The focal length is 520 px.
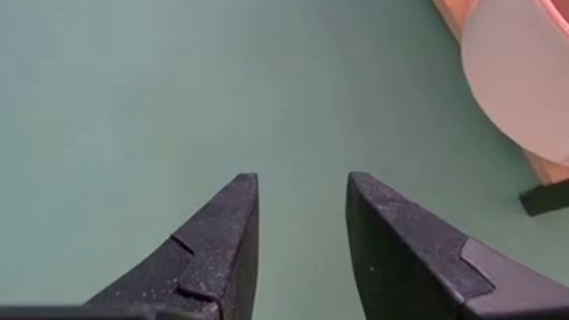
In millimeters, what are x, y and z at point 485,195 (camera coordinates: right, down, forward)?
(104, 18, 273)

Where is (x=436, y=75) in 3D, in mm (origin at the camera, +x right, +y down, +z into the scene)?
(85, -48, 290)

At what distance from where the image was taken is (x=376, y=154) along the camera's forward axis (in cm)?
28.5

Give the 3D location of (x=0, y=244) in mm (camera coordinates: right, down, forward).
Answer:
(-168, 50, 303)

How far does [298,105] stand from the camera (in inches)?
11.68

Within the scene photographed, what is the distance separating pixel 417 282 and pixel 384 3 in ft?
0.839

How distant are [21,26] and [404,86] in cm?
25.2

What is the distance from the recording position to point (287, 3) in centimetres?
31.1

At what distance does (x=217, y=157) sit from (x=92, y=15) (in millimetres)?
132

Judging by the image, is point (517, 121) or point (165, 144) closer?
point (517, 121)

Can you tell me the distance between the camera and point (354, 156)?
11.28 inches

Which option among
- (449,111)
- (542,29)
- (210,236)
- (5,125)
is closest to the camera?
(210,236)

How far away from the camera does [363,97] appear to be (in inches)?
11.52

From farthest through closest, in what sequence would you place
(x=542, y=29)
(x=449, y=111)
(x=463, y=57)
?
1. (x=449, y=111)
2. (x=463, y=57)
3. (x=542, y=29)

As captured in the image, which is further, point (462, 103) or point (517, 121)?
point (462, 103)

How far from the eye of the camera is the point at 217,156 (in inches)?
11.69

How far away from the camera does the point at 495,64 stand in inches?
7.41

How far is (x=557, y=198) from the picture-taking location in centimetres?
23.0

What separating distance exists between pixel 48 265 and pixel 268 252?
0.421ft

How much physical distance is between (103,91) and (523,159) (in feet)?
0.801

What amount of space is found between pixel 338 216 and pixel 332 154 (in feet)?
0.111

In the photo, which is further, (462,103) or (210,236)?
(462,103)

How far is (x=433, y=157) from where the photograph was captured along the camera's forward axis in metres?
0.281
